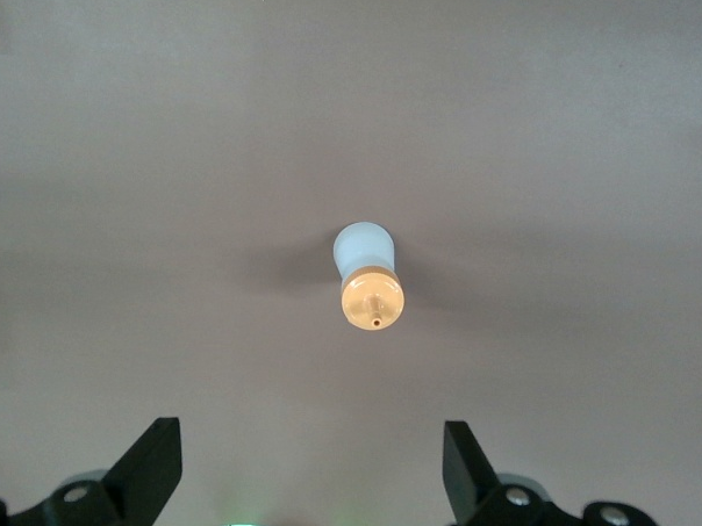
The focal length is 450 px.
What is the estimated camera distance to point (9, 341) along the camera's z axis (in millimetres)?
552

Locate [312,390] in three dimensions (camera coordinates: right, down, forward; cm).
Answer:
(-5.1, 16.7, 58.3)

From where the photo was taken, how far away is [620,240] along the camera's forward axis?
1.745 feet

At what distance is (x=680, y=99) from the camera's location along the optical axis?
0.486 metres

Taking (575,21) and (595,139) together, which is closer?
(575,21)

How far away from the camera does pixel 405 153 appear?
1.627 ft

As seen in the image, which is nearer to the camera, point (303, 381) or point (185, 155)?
point (185, 155)

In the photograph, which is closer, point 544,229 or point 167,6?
point 167,6

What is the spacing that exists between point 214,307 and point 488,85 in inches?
15.76

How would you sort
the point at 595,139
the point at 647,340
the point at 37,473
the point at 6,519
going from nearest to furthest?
1. the point at 6,519
2. the point at 595,139
3. the point at 647,340
4. the point at 37,473

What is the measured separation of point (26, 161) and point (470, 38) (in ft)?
1.625

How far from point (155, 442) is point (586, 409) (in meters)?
0.619

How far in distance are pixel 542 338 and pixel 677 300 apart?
171mm

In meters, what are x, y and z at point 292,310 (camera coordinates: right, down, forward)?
(-0.072, 0.058, 0.548)

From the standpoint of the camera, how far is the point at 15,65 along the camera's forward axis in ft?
1.506

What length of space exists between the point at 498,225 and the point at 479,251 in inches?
1.42

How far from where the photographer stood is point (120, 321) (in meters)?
0.547

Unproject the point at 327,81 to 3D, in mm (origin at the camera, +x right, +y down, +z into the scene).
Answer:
(-25, -190, 472)

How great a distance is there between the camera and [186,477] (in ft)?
2.037

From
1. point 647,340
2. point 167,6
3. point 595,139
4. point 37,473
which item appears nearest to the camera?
point 167,6

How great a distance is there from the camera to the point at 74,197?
0.501 metres

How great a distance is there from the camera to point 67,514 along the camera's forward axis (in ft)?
0.317

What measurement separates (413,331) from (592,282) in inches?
8.86
